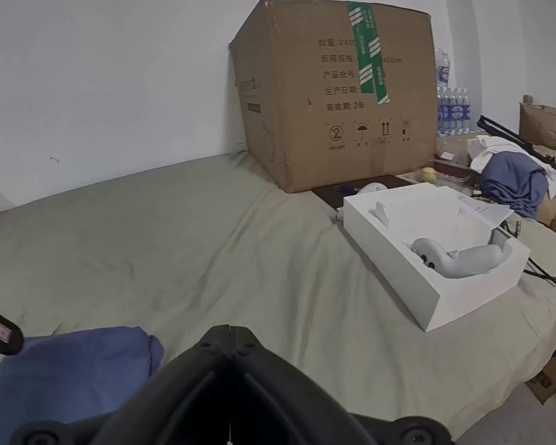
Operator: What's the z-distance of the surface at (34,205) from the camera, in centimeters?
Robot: 88.0
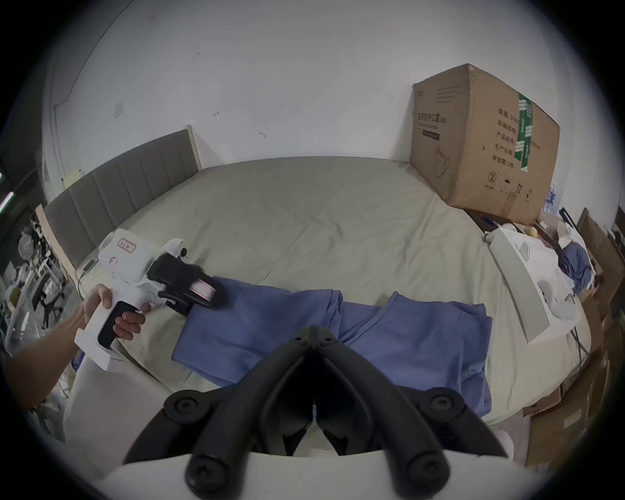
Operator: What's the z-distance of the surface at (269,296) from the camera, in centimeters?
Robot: 25.5
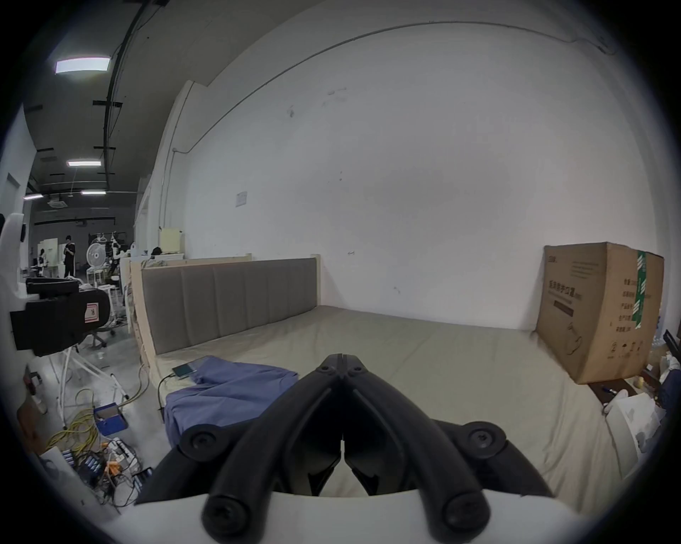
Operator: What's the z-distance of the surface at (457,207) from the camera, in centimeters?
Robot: 101.6
